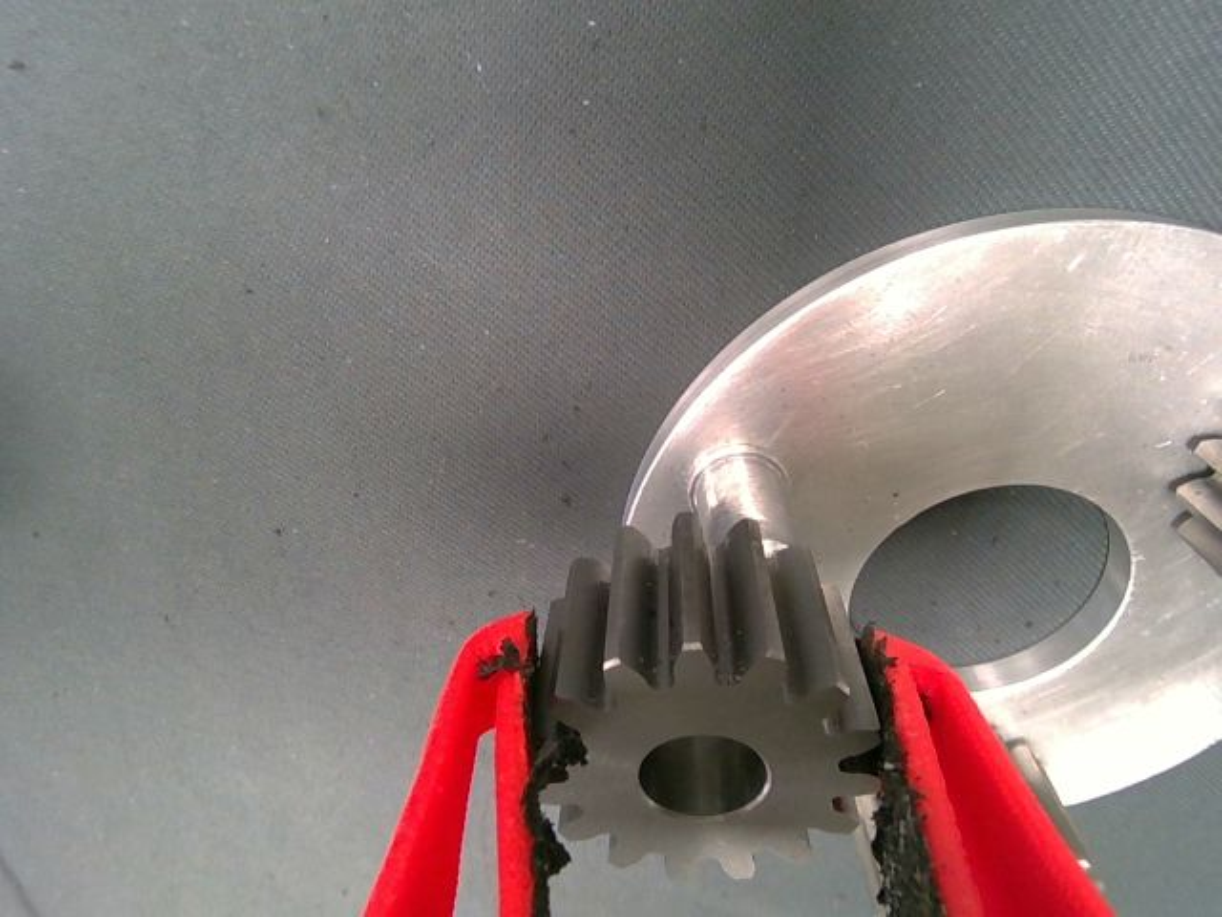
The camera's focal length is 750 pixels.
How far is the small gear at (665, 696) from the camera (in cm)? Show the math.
Real span ≈ 3.6 cm
Opposite edges: (539, 696), (869, 696)
Span in the image = 869 - 539 = 330 px
Depth = focal length * real span / span in the image = 750 * 3.6 / 330 = 8.2 cm
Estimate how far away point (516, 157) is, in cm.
11.2
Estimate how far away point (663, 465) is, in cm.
12.9
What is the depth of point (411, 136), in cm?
11.1
